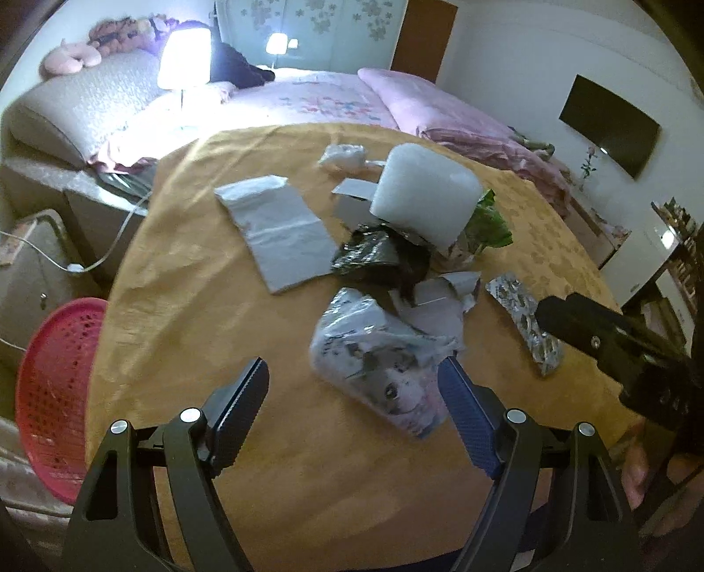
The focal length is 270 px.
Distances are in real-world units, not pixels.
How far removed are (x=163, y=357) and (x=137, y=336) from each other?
2.5cm

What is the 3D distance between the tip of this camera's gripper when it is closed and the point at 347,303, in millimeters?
33

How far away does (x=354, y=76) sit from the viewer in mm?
1684

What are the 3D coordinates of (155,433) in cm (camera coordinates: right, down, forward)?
(-6.5, 4.6, 6.3)

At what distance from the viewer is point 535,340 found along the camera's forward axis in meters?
0.179

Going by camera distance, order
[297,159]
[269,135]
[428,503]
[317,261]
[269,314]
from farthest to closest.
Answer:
1. [269,135]
2. [297,159]
3. [317,261]
4. [269,314]
5. [428,503]

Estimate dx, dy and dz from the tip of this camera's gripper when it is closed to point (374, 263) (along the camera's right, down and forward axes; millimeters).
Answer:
(12, -50, 11)

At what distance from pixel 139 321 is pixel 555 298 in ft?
0.768

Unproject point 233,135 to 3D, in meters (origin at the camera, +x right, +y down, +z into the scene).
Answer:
(-0.158, -0.210, 0.293)

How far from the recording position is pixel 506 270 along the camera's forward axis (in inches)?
9.12

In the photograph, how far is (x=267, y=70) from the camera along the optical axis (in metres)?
1.233

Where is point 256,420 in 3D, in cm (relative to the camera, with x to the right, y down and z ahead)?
(-4.7, 6.3, 11.8)

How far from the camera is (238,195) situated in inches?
7.77

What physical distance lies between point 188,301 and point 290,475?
0.116 meters

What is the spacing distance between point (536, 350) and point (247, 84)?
5.336 feet

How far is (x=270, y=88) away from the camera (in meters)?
1.074

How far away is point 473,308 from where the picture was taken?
192mm

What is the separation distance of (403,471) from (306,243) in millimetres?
156

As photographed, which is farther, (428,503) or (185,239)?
(185,239)

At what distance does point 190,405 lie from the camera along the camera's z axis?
0.370 ft

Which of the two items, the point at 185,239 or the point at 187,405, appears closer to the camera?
the point at 187,405

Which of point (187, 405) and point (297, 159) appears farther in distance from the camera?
point (297, 159)

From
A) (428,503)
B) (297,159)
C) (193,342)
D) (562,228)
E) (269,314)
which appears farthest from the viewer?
(562,228)

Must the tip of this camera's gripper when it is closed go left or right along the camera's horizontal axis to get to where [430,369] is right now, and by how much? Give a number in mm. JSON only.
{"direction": "right", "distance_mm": 40}

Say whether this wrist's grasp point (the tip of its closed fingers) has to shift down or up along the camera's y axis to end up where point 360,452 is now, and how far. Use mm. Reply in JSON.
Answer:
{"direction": "down", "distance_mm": 44}

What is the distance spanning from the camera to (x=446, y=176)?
14.8 cm

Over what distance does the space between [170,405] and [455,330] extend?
6.41 inches
